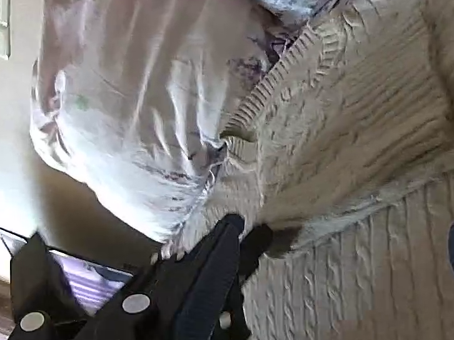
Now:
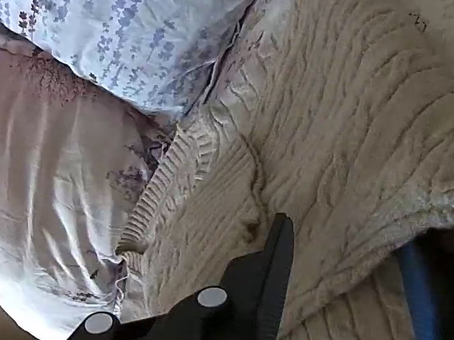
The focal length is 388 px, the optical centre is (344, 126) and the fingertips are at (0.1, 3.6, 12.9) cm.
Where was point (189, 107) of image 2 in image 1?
[317, 10]
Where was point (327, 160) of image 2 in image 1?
out of view
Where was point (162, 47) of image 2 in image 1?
out of view
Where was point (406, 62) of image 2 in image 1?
out of view
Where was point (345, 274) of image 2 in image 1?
out of view
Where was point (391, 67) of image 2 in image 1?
out of view
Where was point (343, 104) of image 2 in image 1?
out of view
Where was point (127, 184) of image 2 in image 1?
[245, 73]
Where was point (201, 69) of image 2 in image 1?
out of view
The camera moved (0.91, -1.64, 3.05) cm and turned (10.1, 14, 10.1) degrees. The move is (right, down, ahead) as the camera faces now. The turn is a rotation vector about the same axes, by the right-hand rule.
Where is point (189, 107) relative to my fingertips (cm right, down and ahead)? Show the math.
In image 1: (317, 10)
Lens distortion: too large to triangulate
Depth by eye ≈ 31.1 cm
Right of the camera ≈ -13.2 cm
Down from the camera ≈ -1.6 cm
Offset = (right, down, depth) − fingertips = (-13.2, -1.6, 31.1) − (0.1, 3.6, 12.9) = (-13.3, -5.2, 18.2) cm
Would closing now pinch that exact spot? no
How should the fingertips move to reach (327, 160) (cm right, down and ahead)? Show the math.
In image 1: out of view, so can't triangulate
Depth by eye ≈ 14.1 cm
Right of the camera = (x − centre x) × depth / focal length = (327 − 344) × 14.1 / 388 = -0.6 cm
Down from the camera = (y − centre y) × depth / focal length = (160 − 126) × 14.1 / 388 = 1.2 cm
Offset = (right, down, depth) − fingertips = (-0.6, 1.2, 14.1) − (0.1, 3.6, 12.9) = (-0.7, -2.4, 1.2) cm
Would closing now pinch that exact spot? no
